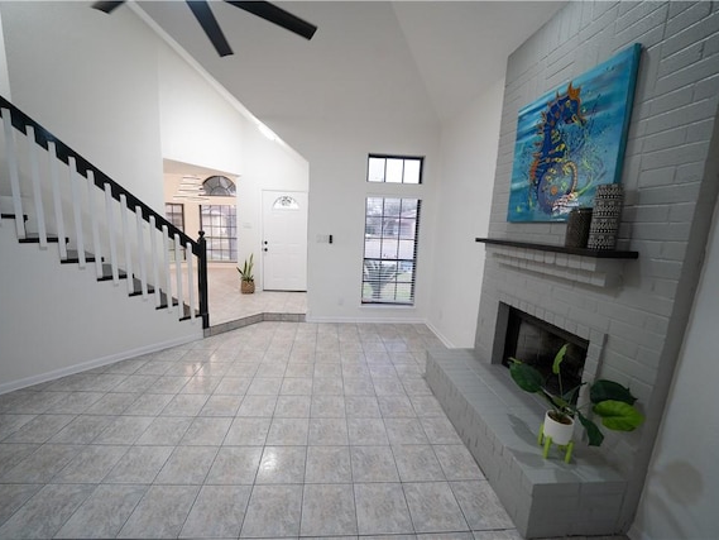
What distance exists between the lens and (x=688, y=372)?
134 centimetres

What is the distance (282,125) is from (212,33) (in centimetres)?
210

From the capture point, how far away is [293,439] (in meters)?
1.99

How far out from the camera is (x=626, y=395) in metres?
1.40

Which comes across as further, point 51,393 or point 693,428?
point 51,393

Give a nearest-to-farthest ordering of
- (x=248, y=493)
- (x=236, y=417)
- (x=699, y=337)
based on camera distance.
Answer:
1. (x=699, y=337)
2. (x=248, y=493)
3. (x=236, y=417)

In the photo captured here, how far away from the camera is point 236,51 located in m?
2.92

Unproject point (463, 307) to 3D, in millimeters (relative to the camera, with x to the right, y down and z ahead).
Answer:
(1131, 417, 3364)

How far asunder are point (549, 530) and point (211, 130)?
5.67 metres

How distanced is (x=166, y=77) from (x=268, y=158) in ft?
5.96

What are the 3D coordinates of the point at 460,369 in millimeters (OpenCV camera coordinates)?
(806, 808, 2459)

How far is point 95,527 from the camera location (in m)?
1.33

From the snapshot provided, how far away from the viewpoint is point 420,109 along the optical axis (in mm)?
3843

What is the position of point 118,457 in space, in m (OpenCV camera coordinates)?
(-1.47, 1.13, 1.73)

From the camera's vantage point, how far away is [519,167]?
228cm

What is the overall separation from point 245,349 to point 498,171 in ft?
10.2

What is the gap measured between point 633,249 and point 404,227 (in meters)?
2.99

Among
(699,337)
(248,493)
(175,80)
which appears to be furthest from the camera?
(175,80)

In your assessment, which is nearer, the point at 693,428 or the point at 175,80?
the point at 693,428

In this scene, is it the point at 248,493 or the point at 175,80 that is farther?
the point at 175,80

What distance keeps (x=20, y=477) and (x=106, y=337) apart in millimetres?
1442

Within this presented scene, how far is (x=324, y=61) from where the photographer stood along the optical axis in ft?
10.1

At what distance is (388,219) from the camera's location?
4.30 m
